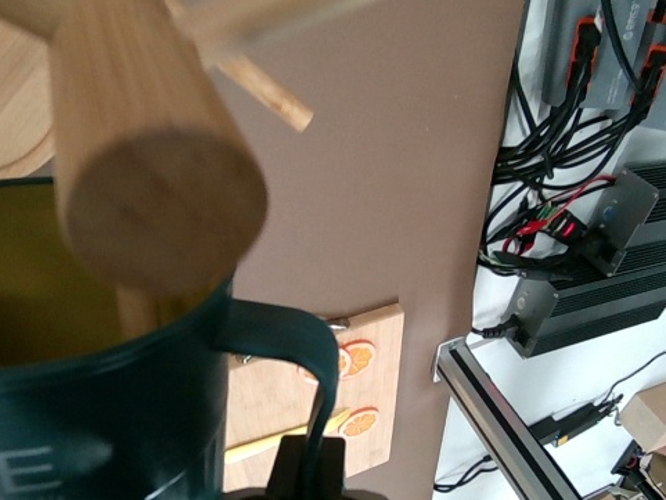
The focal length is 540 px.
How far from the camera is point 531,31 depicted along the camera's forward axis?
435mm

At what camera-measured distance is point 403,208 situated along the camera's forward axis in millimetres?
492

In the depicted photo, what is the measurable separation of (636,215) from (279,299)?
396 millimetres

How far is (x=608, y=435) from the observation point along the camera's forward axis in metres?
1.214

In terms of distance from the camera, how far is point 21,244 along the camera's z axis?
0.459ft

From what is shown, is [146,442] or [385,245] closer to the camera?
[146,442]

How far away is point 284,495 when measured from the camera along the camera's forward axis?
12.4cm

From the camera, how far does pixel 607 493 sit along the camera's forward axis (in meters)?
1.575

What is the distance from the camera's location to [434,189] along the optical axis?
19.36 inches

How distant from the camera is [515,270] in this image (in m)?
0.583

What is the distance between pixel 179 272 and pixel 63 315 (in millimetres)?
101

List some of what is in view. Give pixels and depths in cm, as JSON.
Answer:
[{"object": "cup", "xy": [38, 460], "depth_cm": 8.9}]

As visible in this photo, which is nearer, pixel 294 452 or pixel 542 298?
pixel 294 452

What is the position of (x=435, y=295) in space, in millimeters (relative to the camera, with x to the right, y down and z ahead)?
(114, 51, 594)

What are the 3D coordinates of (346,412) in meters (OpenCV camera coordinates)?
(0.017, 0.196, 0.639)

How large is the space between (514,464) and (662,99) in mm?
384

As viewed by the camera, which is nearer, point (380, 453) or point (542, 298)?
point (542, 298)

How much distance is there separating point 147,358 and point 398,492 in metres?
0.929
